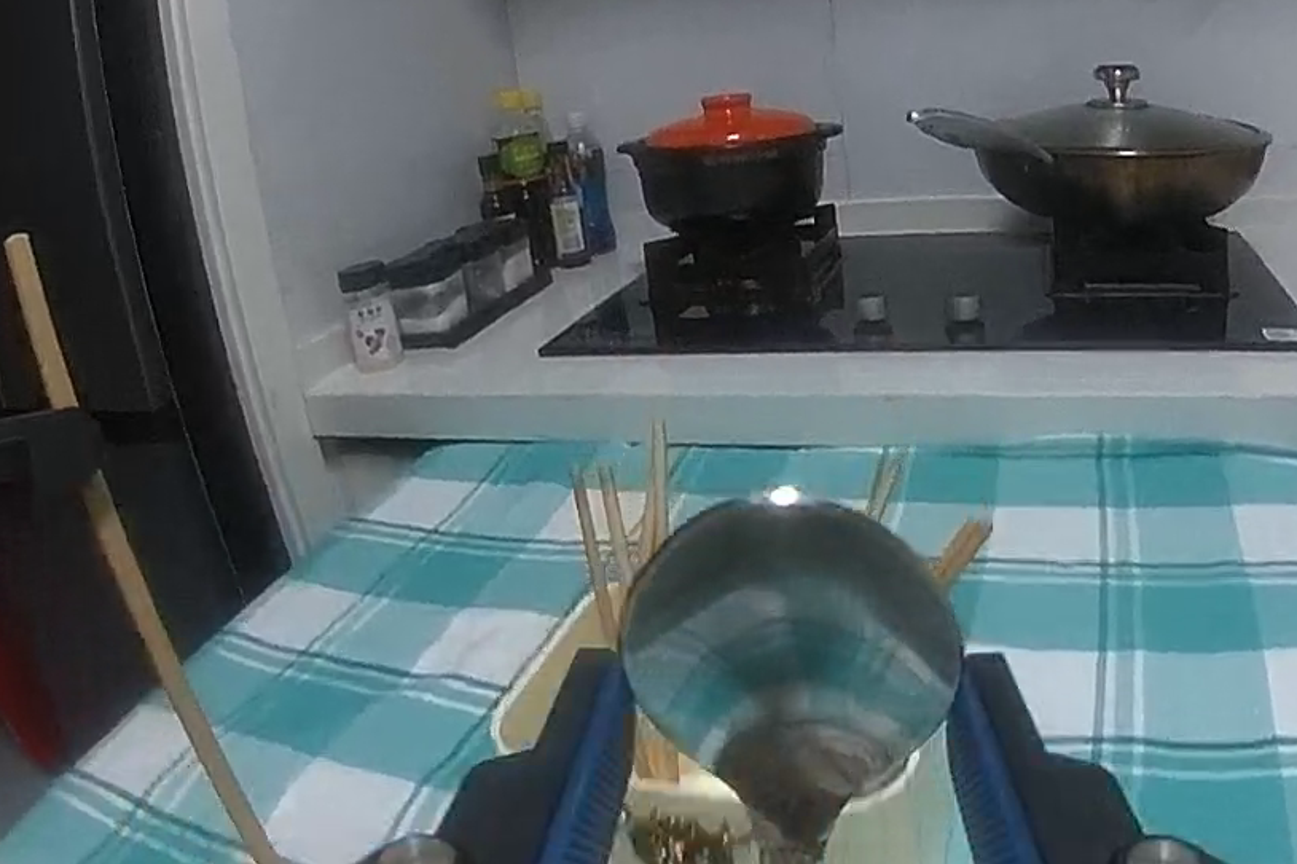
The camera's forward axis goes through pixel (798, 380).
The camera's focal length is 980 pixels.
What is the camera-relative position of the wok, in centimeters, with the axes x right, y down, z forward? (28.4, -24.0, 83.7)
